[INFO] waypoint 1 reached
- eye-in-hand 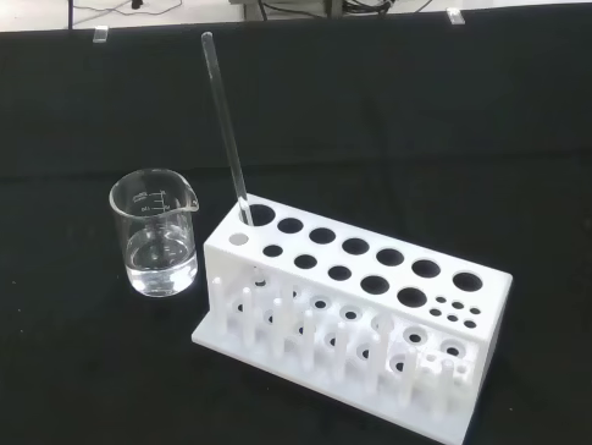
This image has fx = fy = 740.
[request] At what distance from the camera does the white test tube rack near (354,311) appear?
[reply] approx. 22.2 inches
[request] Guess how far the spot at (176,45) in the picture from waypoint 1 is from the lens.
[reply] approx. 39.6 inches
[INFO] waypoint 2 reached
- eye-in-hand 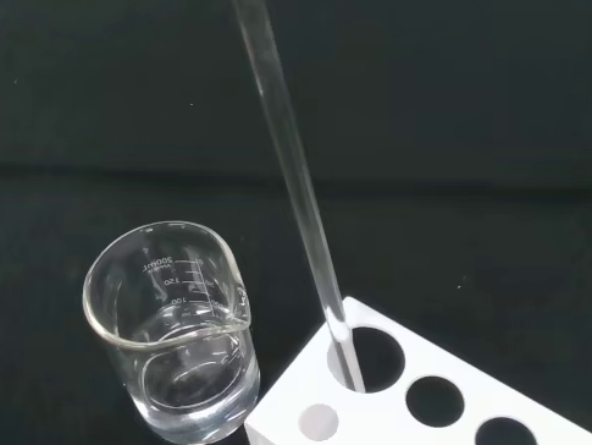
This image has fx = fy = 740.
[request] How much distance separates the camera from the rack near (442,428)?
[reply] approx. 10.9 inches
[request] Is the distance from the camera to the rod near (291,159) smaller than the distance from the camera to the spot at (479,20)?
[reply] yes
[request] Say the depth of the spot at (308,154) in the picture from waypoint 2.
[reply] approx. 19.7 inches
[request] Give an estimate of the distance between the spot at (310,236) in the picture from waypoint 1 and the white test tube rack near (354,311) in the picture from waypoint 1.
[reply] approx. 3.0 inches
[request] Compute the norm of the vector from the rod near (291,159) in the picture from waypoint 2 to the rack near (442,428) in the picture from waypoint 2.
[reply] approx. 4.6 inches
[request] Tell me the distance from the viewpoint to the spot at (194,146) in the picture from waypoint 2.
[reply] approx. 20.3 inches
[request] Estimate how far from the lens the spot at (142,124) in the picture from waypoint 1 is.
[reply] approx. 34.2 inches
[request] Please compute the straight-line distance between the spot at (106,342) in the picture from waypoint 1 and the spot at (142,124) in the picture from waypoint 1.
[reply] approx. 12.7 inches
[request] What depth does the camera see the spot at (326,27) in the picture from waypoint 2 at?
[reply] approx. 23.2 inches
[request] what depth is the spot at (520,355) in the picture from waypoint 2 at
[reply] approx. 15.5 inches
